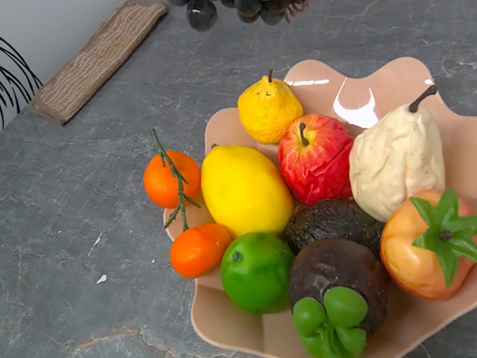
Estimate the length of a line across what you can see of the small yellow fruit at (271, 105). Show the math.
Actual span ≈ 5.1 cm
Edge pixels: (248, 132), (289, 86)
Span in pixels = sqrt((289 - 248)^2 + (132 - 86)^2) = 62 px
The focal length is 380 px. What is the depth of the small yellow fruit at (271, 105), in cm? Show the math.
Depth = focal length * actual span / span in pixels = 380 * 5.1 / 62 = 31.3 cm
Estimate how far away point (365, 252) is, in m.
0.22
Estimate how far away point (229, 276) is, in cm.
24.2
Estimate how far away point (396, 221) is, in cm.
21.1
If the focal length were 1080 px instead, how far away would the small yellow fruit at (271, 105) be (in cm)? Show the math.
Depth = focal length * actual span / span in pixels = 1080 * 5.1 / 62 = 88.8 cm
